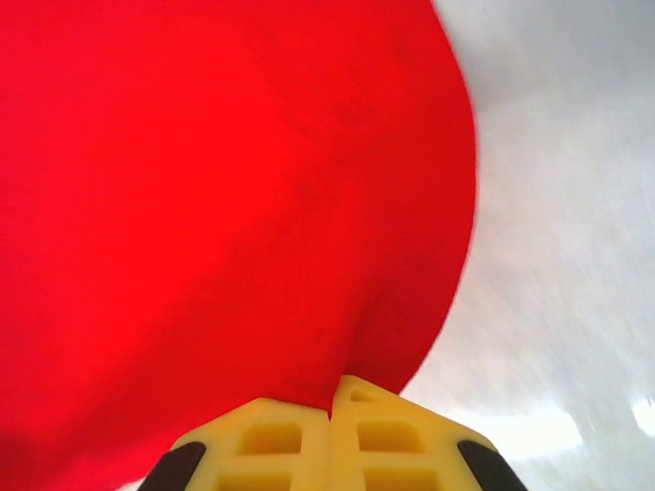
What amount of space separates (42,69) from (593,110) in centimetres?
30.3

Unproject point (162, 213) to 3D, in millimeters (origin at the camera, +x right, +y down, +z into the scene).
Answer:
(-92, -19, 229)

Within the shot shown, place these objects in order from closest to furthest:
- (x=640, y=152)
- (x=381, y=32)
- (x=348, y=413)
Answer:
(x=348, y=413)
(x=640, y=152)
(x=381, y=32)

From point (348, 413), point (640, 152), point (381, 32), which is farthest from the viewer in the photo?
point (381, 32)

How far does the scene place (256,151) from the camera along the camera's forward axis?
9.17 inches

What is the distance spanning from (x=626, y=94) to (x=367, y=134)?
0.130 meters

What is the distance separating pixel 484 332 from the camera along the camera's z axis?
22.4 centimetres

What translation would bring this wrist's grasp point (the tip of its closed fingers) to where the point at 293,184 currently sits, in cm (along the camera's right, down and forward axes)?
(-1.8, -7.0, 13.4)

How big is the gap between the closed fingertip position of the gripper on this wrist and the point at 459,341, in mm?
157

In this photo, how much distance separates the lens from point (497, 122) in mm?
218

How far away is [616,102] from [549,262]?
8.6 centimetres

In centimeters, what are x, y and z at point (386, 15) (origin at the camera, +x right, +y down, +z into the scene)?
(3.6, -13.0, 22.5)

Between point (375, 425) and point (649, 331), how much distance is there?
20.1cm

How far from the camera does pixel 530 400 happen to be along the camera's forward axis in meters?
0.218

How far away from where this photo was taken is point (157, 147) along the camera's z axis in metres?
0.233

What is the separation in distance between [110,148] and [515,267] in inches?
9.41

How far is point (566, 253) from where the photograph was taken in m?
0.210

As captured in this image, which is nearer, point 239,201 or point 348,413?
point 348,413

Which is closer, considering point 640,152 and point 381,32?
point 640,152

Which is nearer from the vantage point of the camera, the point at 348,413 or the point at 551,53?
the point at 348,413

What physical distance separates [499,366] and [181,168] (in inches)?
8.37

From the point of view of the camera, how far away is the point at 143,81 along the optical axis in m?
0.234

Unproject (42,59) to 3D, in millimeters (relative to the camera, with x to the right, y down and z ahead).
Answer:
(-161, -108, 229)

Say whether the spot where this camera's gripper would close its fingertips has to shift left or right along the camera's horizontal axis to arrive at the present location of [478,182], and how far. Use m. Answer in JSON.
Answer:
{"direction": "right", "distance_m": 0.085}

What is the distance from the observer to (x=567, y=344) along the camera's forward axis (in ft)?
0.693

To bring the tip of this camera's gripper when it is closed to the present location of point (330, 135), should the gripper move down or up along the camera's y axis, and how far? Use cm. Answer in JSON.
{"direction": "up", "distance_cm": 9.9}

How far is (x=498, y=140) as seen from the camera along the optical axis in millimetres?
219
